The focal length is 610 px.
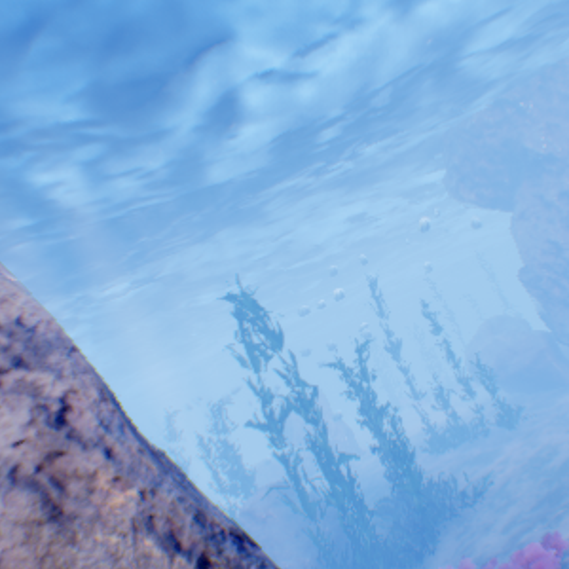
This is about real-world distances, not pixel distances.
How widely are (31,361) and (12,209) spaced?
712 inches

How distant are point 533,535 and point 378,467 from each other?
14.3 meters

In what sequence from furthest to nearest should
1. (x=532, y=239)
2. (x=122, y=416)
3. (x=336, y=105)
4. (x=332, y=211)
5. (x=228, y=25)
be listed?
(x=332, y=211) → (x=532, y=239) → (x=336, y=105) → (x=228, y=25) → (x=122, y=416)

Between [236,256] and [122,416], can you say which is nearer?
[122,416]

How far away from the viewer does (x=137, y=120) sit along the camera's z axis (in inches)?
688

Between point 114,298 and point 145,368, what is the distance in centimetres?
2727

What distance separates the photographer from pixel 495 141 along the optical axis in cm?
2706

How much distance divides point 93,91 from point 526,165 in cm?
1850

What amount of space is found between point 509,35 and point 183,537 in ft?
74.3

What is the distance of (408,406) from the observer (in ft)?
151

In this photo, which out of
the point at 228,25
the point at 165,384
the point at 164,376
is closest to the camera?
the point at 228,25

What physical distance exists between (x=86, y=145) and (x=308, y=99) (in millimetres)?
6964

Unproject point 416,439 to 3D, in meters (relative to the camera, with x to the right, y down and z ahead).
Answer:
(6.42, 7.38, 28.29)

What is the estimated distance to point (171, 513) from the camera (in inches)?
107

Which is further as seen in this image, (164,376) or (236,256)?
(164,376)

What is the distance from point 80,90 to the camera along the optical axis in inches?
603

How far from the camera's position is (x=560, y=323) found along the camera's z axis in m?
24.3

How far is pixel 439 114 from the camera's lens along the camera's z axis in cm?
2588

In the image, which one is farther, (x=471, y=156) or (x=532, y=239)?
(x=471, y=156)

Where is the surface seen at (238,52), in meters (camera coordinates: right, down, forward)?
(-1.08, -6.01, 16.10)

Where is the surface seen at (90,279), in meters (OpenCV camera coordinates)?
(-8.42, -0.20, 28.68)

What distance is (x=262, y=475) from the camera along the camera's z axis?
3441 centimetres

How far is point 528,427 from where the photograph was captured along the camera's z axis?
63.6ft
